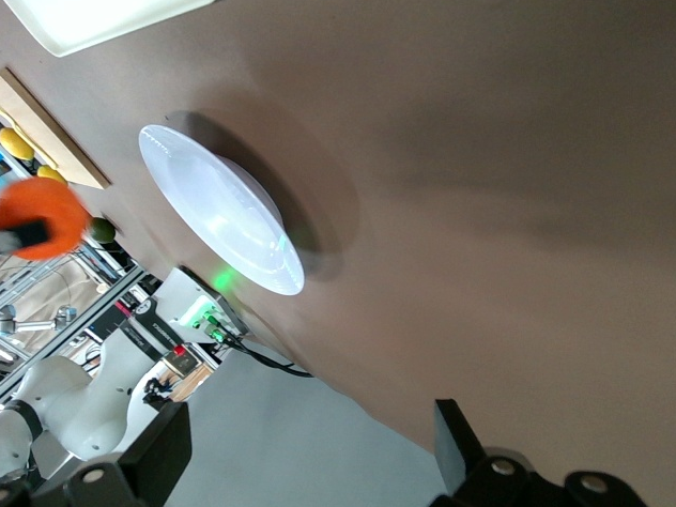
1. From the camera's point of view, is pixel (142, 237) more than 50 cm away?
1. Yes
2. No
1
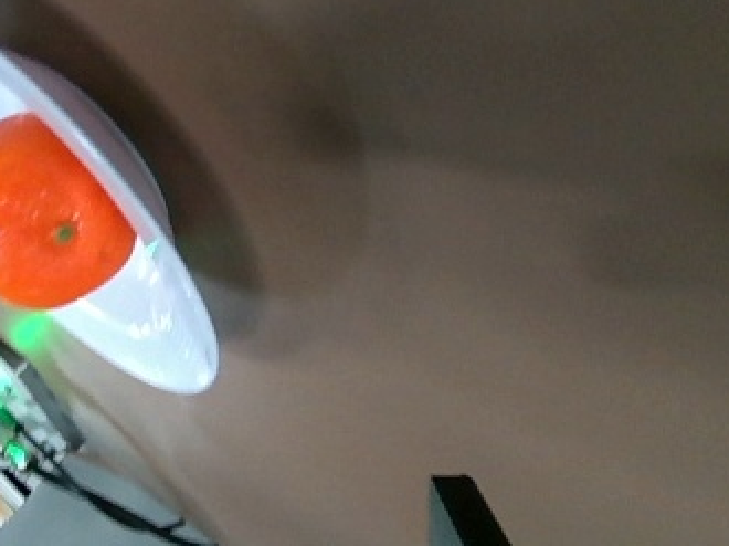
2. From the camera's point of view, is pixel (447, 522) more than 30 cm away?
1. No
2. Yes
1
